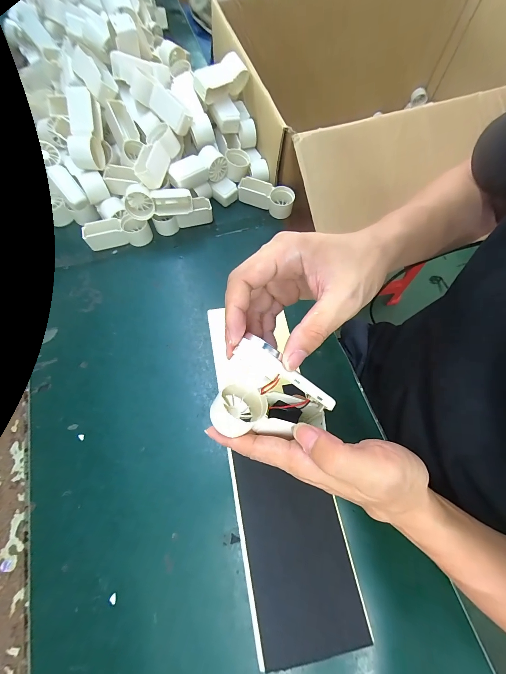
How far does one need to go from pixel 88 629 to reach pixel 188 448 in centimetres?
17.3

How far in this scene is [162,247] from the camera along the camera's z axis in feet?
1.381

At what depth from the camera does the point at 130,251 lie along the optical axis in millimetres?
413

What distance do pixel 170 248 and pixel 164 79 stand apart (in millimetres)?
276

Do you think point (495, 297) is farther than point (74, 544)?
No

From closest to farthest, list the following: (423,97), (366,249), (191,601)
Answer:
(366,249)
(191,601)
(423,97)

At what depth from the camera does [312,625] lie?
25.7cm

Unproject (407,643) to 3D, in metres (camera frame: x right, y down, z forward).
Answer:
(0.149, 0.296, 0.257)

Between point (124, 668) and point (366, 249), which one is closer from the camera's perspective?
point (366, 249)

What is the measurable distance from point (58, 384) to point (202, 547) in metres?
0.251

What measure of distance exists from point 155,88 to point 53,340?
368 millimetres

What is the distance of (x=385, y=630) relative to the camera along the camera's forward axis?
260 millimetres

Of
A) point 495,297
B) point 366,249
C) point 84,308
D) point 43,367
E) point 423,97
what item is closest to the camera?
point 366,249

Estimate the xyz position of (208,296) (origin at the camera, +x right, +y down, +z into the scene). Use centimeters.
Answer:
(-6.4, -5.8, 38.6)

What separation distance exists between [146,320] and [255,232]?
0.221 meters

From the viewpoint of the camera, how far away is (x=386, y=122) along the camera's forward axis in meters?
0.369

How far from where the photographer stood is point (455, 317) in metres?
0.281

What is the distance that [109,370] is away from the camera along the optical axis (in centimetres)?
33.7

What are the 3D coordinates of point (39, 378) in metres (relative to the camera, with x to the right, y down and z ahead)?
(-0.266, 0.052, 0.332)

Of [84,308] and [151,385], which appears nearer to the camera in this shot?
[151,385]

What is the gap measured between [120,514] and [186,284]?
0.293 m

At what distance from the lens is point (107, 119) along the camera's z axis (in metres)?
0.396

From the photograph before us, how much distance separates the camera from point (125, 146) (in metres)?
0.409
